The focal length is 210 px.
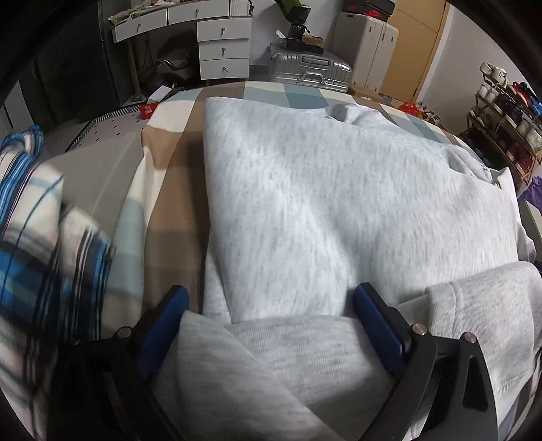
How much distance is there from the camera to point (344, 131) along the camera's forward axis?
5.25 inches

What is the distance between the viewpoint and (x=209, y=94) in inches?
9.41

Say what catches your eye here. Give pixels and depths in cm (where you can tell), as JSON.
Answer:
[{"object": "grey sleeve", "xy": [271, 356], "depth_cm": 7.5}, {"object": "shoe rack", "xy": [508, 112]}, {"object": "silver suitcase", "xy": [308, 68], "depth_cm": 88.9}, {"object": "large light grey sweatshirt", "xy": [339, 204], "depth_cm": 12.0}, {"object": "checked bed cover", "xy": [169, 190]}, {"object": "blue plaid garment", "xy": [41, 237]}]

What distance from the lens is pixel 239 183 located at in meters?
0.113

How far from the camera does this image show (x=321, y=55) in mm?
885

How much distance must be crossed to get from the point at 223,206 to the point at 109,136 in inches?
53.76

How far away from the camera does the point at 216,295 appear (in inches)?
3.93

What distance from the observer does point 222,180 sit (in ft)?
0.374

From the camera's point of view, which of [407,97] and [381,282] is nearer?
[381,282]

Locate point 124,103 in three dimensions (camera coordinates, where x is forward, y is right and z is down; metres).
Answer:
(1.120, -1.168, -1.024)

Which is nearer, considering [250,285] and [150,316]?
[150,316]

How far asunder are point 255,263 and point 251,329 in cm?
3.2

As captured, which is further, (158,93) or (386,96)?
(386,96)

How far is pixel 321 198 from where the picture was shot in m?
0.121

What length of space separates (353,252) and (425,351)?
0.072 metres

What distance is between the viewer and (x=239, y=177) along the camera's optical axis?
0.114 m

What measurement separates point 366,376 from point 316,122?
0.501ft

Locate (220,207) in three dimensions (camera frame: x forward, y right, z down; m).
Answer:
(0.111, -0.027, -0.013)
